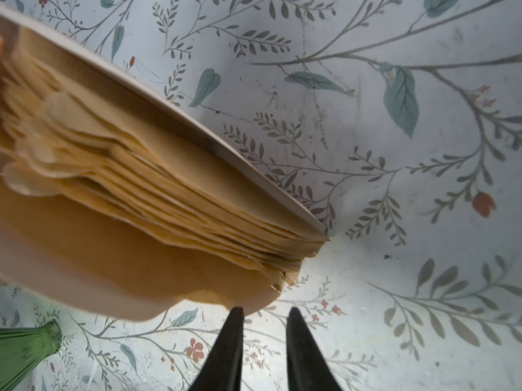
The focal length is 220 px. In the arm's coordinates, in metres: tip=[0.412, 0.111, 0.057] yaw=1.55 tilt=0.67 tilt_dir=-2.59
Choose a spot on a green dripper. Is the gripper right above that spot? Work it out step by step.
Green dripper: at (26, 344)
Going straight down, the gripper lands at: (292, 287)
Offset right in the picture ≈ -0.247 m
Offset up in the picture ≈ -0.070 m
Picture right, in the arm's axes = (cos(yaw), sin(yaw)) = (cos(1.55), sin(1.55)) = (0.021, 1.000)
Picture up, in the arm's axes = (-sin(yaw), cos(yaw)) = (-1.000, 0.021)
Move = offset right · picture right + offset up · picture up = -0.247 · (0.021, 1.000) + (-0.070) · (-1.000, 0.021) = (0.065, -0.248) m
Goal = tip + move = (0.412, 0.111) + (0.065, -0.248) = (0.477, -0.137) m
Distance to move = √(0.065² + (-0.248)²) = 0.256 m
Lined up (within 0.02 m)? 0.256 ≥ 0.02, so no
